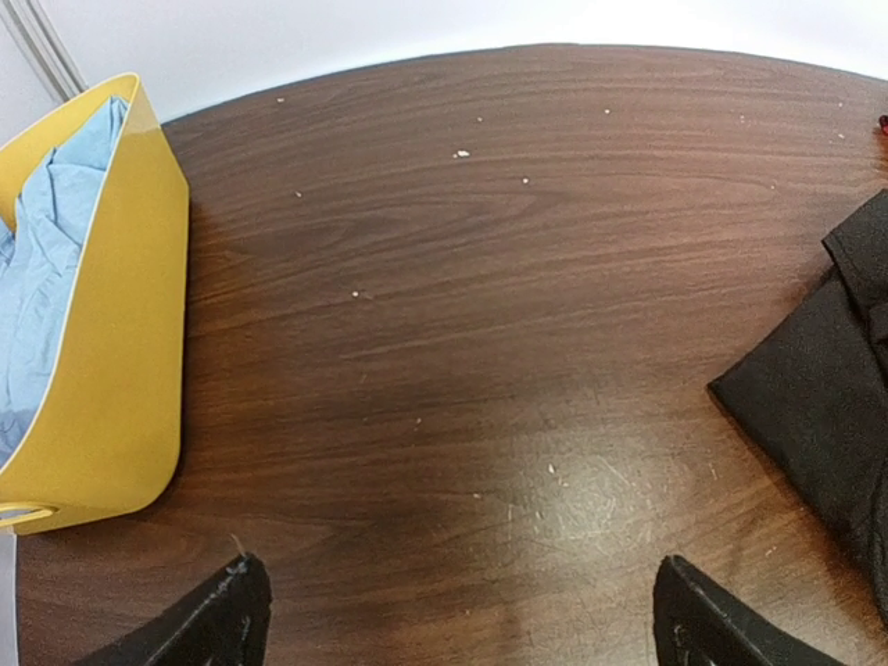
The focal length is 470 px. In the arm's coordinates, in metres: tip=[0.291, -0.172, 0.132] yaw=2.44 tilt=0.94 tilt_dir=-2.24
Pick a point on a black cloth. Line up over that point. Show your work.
Black cloth: pixel (806, 394)
Where the gripper would land: (471, 589)
Gap right in the picture ≈ 0.184 m
Gap up in the picture ≈ 0.080 m
Picture right, in the arm's axes = (cos(yaw), sin(yaw)) = (cos(2.44), sin(2.44)) = (-0.764, 0.645)
Picture up, in the arm's axes = (-sin(yaw), cos(yaw)) = (-0.645, -0.764)
Move = gap right × picture right + gap up × picture up = 0.184 × (-0.764, 0.645) + 0.080 × (-0.645, -0.764) = (-0.192, 0.058) m
Goal = tip + move = (0.291, -0.172) + (-0.192, 0.058) = (0.099, -0.114) m
Distance to move = √((-0.192)² + 0.058²) = 0.201 m
Already lined up (within 0.02 m)? 0.201 ≥ 0.02, so no
